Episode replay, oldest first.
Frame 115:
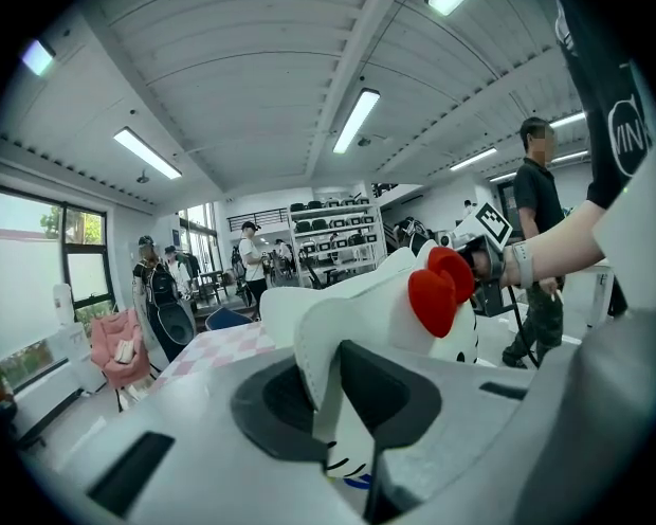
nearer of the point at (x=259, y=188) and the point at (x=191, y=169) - the point at (x=191, y=169)
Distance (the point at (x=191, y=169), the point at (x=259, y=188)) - 1.5 meters
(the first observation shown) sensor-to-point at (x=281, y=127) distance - 1.9 meters
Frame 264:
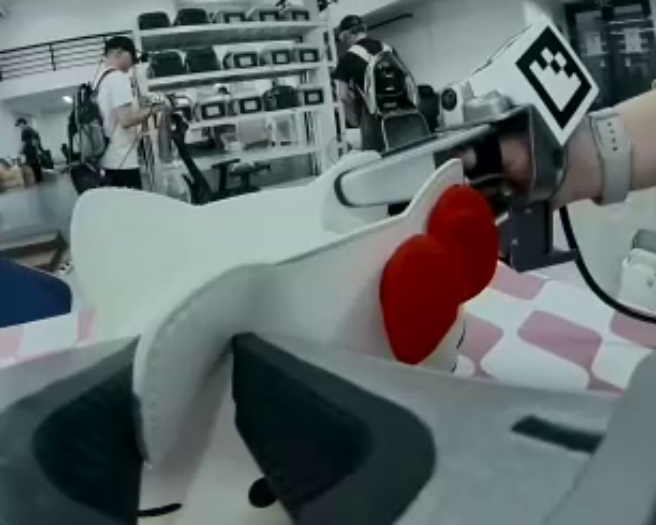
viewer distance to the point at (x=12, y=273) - 0.5 meters
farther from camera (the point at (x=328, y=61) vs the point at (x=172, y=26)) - the point at (x=328, y=61)
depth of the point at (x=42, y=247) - 2.2 meters
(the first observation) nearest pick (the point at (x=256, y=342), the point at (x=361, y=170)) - the point at (x=256, y=342)
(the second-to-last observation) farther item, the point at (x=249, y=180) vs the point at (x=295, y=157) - the point at (x=249, y=180)
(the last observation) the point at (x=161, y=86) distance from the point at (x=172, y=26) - 0.6 meters
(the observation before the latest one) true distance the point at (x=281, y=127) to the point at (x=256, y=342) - 2.7 meters
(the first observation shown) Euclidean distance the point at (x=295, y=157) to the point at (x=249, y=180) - 1.3 meters
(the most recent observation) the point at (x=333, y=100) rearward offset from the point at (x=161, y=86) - 1.3 meters
